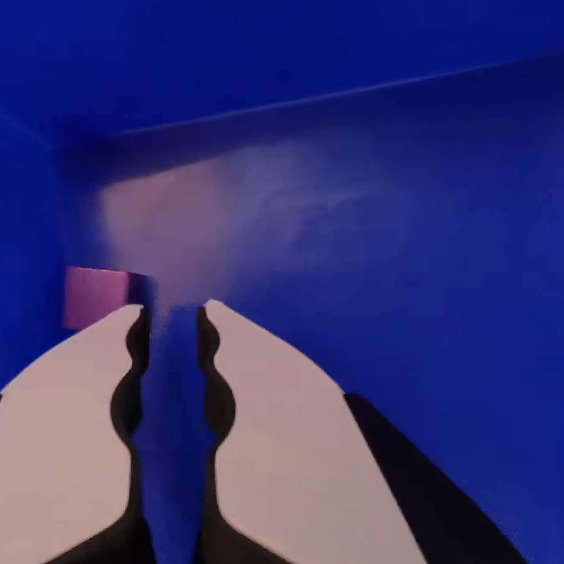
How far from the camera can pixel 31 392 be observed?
0.083 m

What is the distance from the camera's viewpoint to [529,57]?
0.173 meters

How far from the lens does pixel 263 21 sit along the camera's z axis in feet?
0.425

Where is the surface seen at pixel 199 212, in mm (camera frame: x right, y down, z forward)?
(-30, -22, 170)

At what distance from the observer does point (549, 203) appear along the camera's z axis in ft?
0.565

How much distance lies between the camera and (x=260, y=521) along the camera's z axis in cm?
6.7

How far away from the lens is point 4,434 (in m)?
0.073

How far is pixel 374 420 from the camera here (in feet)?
0.298

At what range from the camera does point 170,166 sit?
17.1 centimetres

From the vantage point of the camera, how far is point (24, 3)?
0.104 meters
